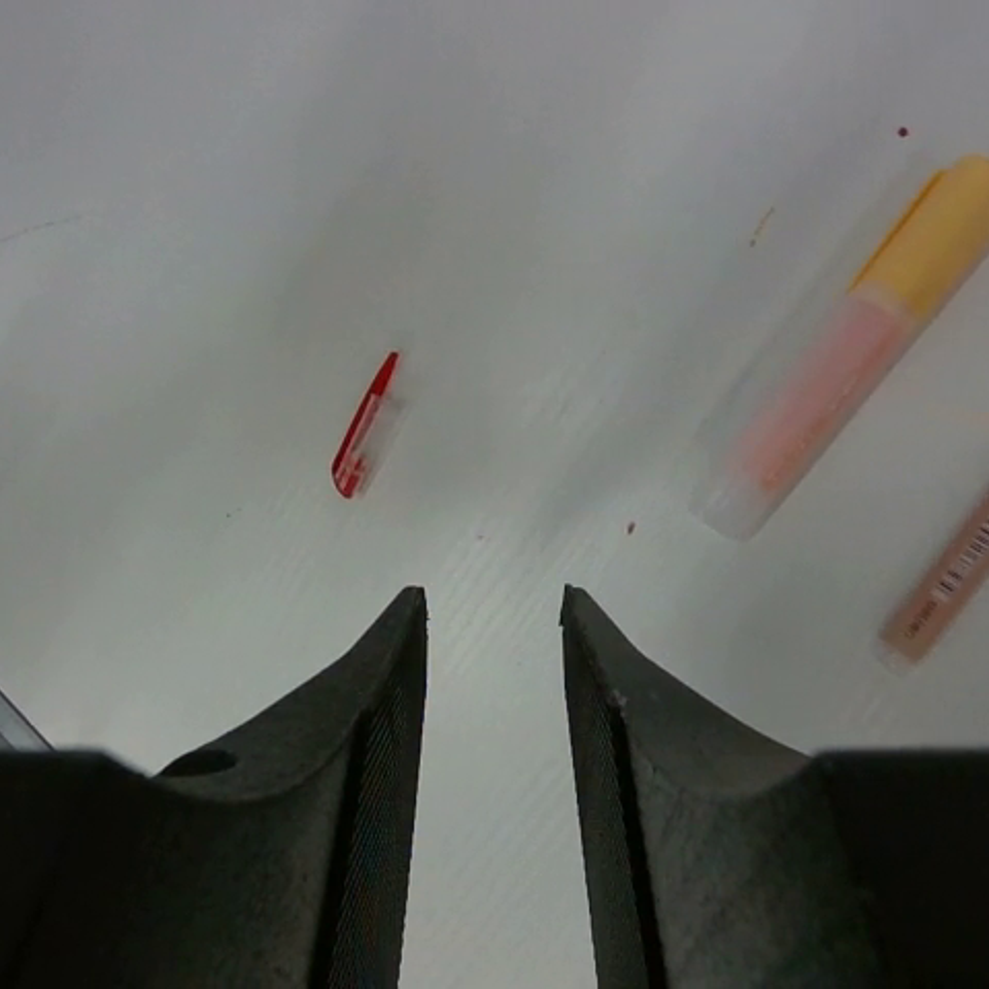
Tool tip moves 20 centimeters along its heading. Still short of the small red pen cap @ (x=363, y=425) afterwards? (Y/N)
N
The small red pen cap @ (x=363, y=425) is to the right of the end effector, true? (Y/N)
N
Test item: indicate whether the orange-capped pen @ (x=858, y=340) is located left or right of the gripper.
right
In gripper-forward terms, how far away is the orange-capped pen @ (x=858, y=340) from the tips, in centimeters?
8.9
